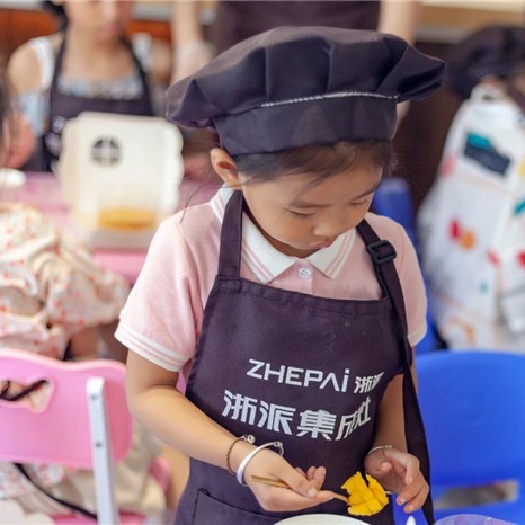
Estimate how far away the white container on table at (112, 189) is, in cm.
172.5
